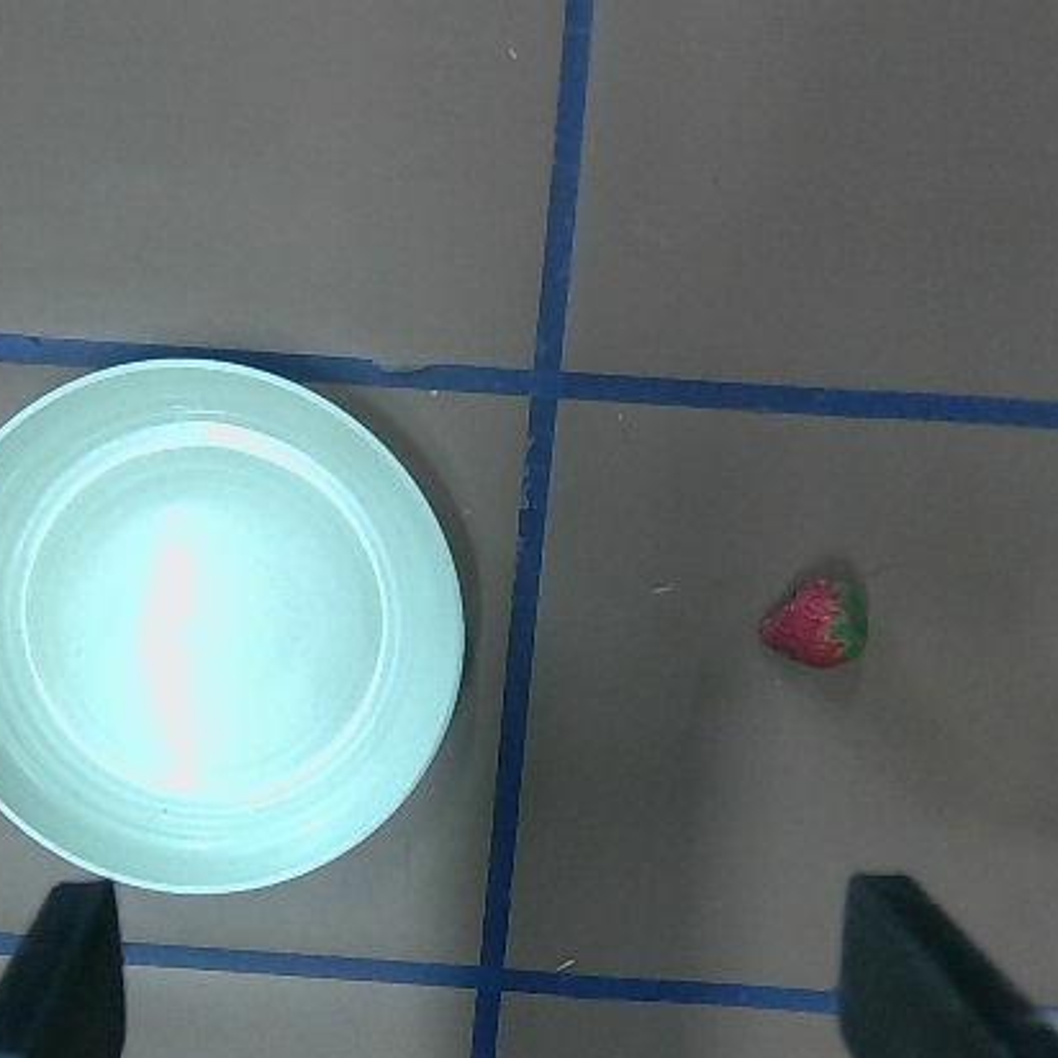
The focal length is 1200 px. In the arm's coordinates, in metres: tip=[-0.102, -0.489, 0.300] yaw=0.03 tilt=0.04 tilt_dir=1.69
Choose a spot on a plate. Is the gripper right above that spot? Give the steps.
Plate: pixel (193, 609)
Spot straight below the gripper: (445, 589)
Gap right in the image ≈ -0.094 m
Gap up in the image ≈ -0.008 m
Image right, in the arm's axes = (cos(yaw), sin(yaw)) = (cos(0.03), sin(0.03)) = (1.000, 0.030)
Image up, in the arm's axes = (-sin(yaw), cos(yaw)) = (-0.030, 1.000)
Move = gap right × image right + gap up × image up = -0.094 × (1.000, 0.030) + (-0.008) × (-0.030, 1.000) = (-0.094, -0.011) m
Target = tip + move = (-0.102, -0.489) + (-0.094, -0.011) = (-0.196, -0.500) m
Distance to move = √((-0.094)² + (-0.011)²) = 0.095 m
Lined up (within 0.02 m)? 0.095 ≥ 0.02, so no
